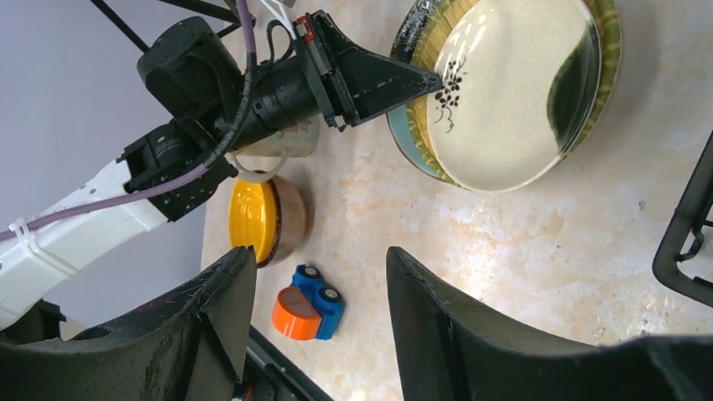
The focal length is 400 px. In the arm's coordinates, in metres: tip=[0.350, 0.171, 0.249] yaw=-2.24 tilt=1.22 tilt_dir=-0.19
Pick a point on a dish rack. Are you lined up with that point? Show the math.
Dish rack: pixel (689, 222)
Going straight down, the gripper lands at: (571, 249)
Error right in the image: about 0.076 m
Error up in the image: about 0.015 m
Image right, in the arm's axes = (cos(yaw), sin(yaw)) = (cos(-2.24), sin(-2.24)) = (-0.620, -0.784)
Image up, in the arm's axes = (-sin(yaw), cos(yaw)) = (0.784, -0.620)
Move = error right * image right + error up * image up = 0.076 * (-0.620, -0.784) + 0.015 * (0.784, -0.620) = (-0.035, -0.069) m
New position = tip + move = (0.350, 0.171) + (-0.035, -0.069) = (0.315, 0.102) m
Length of the move = sqrt((-0.035)^2 + (-0.069)^2) = 0.077 m
Lined up (within 0.02 m)? 0.077 >= 0.02, so no
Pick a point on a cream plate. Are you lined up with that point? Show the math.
Cream plate: pixel (518, 57)
Going straight down, the gripper lands at: (571, 249)
Error right in the image: about -0.014 m
Error up in the image: about 0.143 m
Image right, in the arm's axes = (cos(yaw), sin(yaw)) = (cos(-2.24), sin(-2.24)) = (-0.620, -0.784)
Image up, in the arm's axes = (-sin(yaw), cos(yaw)) = (0.784, -0.620)
Move = error right * image right + error up * image up = -0.014 * (-0.620, -0.784) + 0.143 * (0.784, -0.620) = (0.121, -0.078) m
New position = tip + move = (0.350, 0.171) + (0.121, -0.078) = (0.471, 0.093) m
Length of the move = sqrt(0.121^2 + (-0.078)^2) = 0.144 m
Lined up (within 0.02 m)? 0.144 >= 0.02, so no
